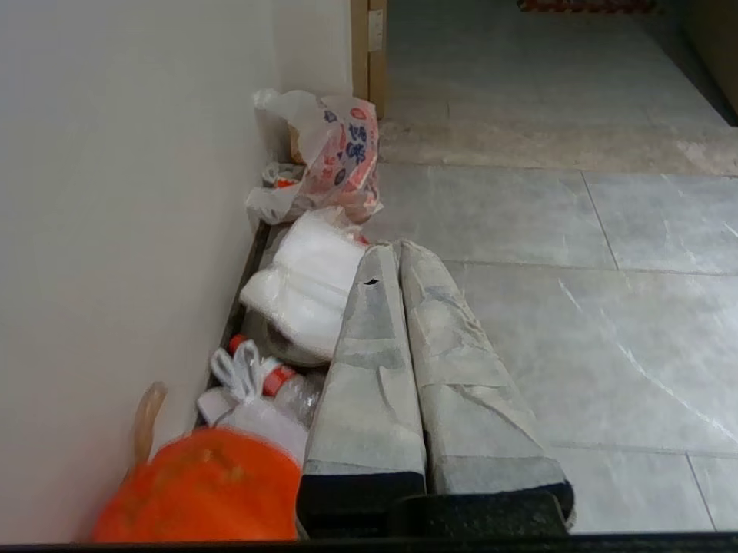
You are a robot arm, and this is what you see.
The point at [1, 337] closer than 20 centimetres to the lens?
[A] No
[B] Yes
Answer: A
Determine whether the point at [697, 417] is located at a distance greater than 200 centimetres from the camera.
[A] No
[B] Yes
Answer: A
what is distance of the point at [389, 24] to the camera
[A] 397.8 centimetres
[B] 105.0 centimetres
[C] 204.3 centimetres
Answer: C
camera to the point at [729, 153] distance pls
[A] 138.0 centimetres
[B] 445.2 centimetres
[C] 247.8 centimetres
[D] 799.8 centimetres
Answer: A
Estimate how far from the lens the point at [142, 324] is.
[A] 59.2 centimetres
[B] 26.0 centimetres
[C] 39.3 centimetres
[D] 89.4 centimetres
Answer: A
Find the distance between the point at [14, 126] and the camera.
[A] 37.6 centimetres
[B] 53.8 centimetres
Answer: A
What's the depth of the point at [231, 355] in this frame?
[A] 88.7 centimetres
[B] 40.8 centimetres
Answer: A
